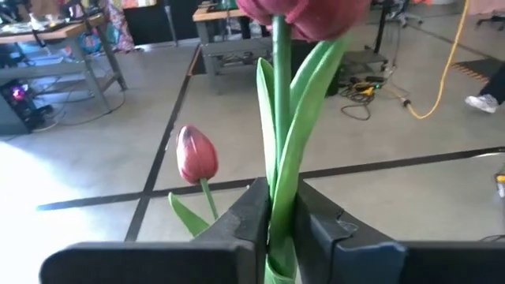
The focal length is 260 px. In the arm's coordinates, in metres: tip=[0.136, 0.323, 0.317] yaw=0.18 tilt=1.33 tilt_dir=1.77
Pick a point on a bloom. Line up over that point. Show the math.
Bloom: at (304, 16)
Spot straight below the gripper: (278, 189)
Offset right in the picture ≈ 0.010 m
Offset up in the picture ≈ 0.005 m
Picture right, in the arm's axes = (cos(yaw), sin(yaw)) = (cos(0.18), sin(0.18)) = (0.984, 0.179)
Picture up, in the arm's axes = (-sin(yaw), cos(yaw)) = (-0.179, 0.984)
Move = offset right · picture right + offset up · picture up = 0.010 · (0.984, 0.179) + 0.005 · (-0.179, 0.984) = (0.009, 0.007) m
Target = tip + move = (0.136, 0.323) + (0.009, 0.007) = (0.145, 0.330) m
Length of the move = √(0.009² + 0.007²) = 0.011 m
Lined up already (within 0.02 m)? 0.011 < 0.02, so yes
